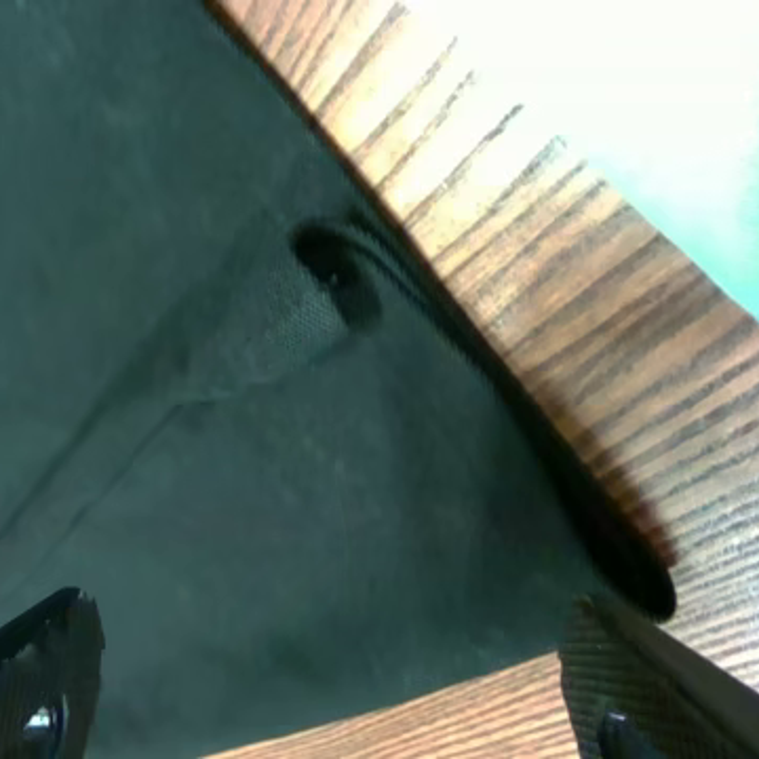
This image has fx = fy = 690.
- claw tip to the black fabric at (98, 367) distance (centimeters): 13.9
